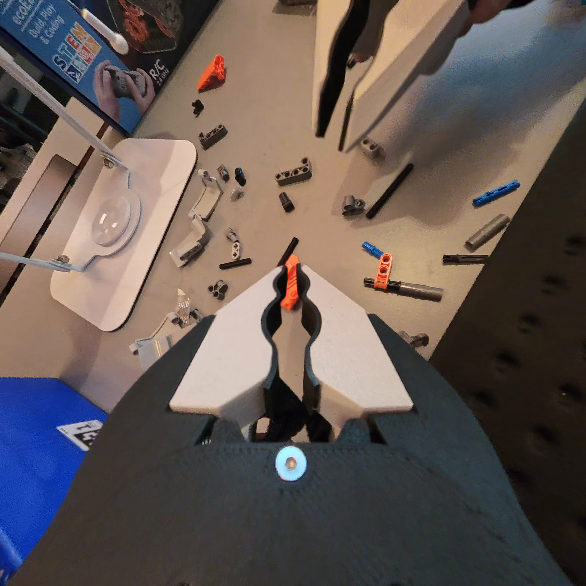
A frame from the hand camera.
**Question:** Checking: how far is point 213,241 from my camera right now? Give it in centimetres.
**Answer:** 23.3

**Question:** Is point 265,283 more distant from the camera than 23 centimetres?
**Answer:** No.

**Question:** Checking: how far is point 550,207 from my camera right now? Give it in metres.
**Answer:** 0.126

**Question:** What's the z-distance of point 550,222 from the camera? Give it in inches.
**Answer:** 4.9

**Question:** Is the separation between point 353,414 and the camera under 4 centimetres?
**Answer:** No.

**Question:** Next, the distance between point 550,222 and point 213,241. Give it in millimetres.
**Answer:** 233

